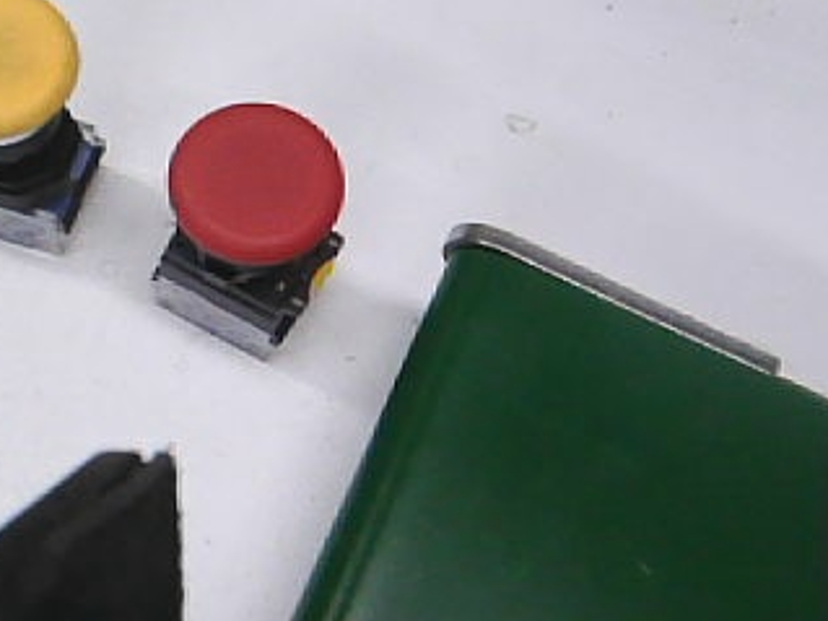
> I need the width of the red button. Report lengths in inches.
1.5 in.
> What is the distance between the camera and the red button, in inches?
10.9 in.
